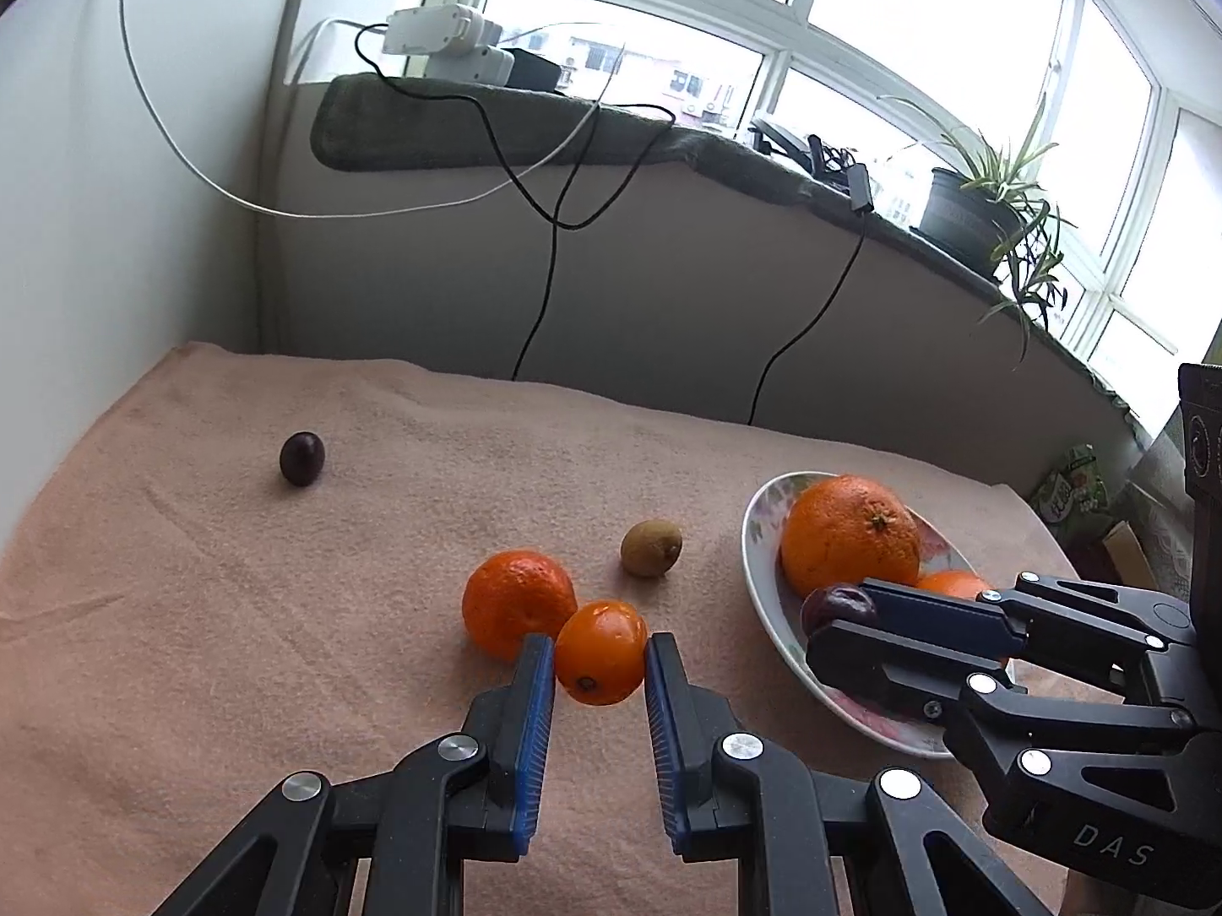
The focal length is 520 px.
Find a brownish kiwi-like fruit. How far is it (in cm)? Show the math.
Location: (649, 550)
Edges: (621, 549), (681, 549)
Size in pixels = 681 - 621 = 60 px
Physical size ≈ 2.7 cm
Depth = focal length * physical size / size in pixels = 520 * 2.7 / 60 = 23.4 cm
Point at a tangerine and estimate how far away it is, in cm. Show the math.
Location: (518, 592)
Edges: (466, 629), (566, 572)
Size in pixels = sqrt((566 - 466)^2 + (629 - 572)^2) = 115 px
Physical size ≈ 4.1 cm
Depth = focal length * physical size / size in pixels = 520 * 4.1 / 115 = 18.5 cm
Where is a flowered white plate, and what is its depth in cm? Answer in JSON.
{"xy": [762, 530], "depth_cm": 24.0}
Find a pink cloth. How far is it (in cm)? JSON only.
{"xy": [185, 630], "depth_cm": 14.8}
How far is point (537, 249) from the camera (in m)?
0.387
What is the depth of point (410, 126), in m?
0.303
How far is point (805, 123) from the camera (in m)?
0.912
